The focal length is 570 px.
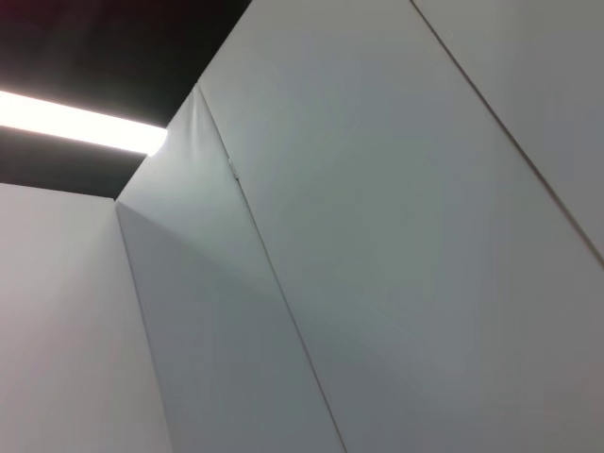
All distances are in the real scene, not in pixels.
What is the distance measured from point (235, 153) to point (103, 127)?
235.8 cm

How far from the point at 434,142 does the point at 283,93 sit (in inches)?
12.11

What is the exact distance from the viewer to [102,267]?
1.163 meters

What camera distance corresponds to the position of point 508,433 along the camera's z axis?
60.2cm

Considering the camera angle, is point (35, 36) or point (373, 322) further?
point (35, 36)

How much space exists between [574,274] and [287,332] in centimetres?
41.7

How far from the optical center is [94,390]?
39.28 inches

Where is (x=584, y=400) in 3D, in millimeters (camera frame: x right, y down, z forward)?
(266, 166, 555)

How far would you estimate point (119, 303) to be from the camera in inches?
44.69

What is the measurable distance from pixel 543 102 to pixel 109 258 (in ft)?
2.946

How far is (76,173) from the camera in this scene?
3.179 metres

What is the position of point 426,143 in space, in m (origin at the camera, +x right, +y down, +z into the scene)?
(0.146, -0.105, 0.713)

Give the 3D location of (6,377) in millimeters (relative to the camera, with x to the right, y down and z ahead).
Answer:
(-483, 240, 923)

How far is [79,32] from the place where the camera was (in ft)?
8.884

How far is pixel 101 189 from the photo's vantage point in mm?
3297

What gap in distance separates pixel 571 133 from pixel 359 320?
34.1 centimetres

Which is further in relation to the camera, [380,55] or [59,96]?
[59,96]

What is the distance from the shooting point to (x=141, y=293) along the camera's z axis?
1.163 m

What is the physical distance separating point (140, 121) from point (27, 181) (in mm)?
669

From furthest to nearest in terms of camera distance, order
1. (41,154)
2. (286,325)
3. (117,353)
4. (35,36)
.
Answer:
(41,154), (35,36), (117,353), (286,325)

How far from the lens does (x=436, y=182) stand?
2.284ft

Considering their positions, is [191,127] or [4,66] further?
[4,66]

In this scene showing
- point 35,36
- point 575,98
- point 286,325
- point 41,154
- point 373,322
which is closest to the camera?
point 575,98
